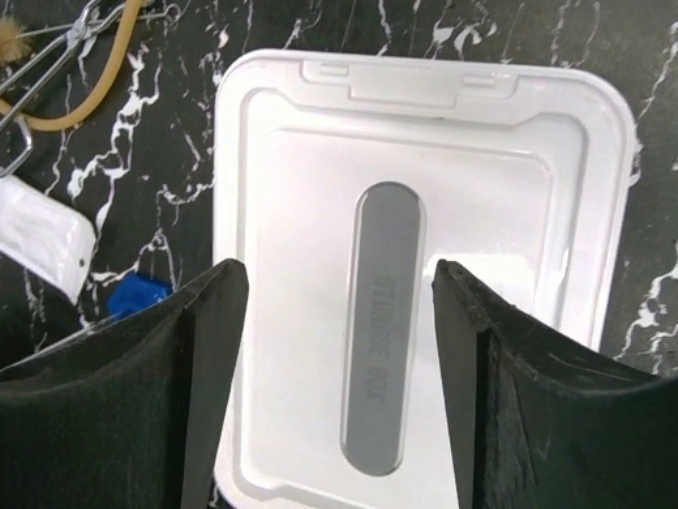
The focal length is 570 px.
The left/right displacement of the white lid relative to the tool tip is 1.1 in right.
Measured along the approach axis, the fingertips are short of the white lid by 4.6 in.
